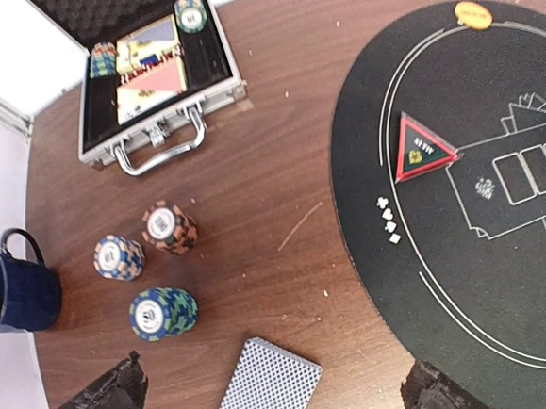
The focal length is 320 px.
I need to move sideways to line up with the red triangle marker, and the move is 13.4 centimeters right.
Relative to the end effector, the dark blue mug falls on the left.
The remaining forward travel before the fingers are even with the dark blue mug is 12.8 centimeters.
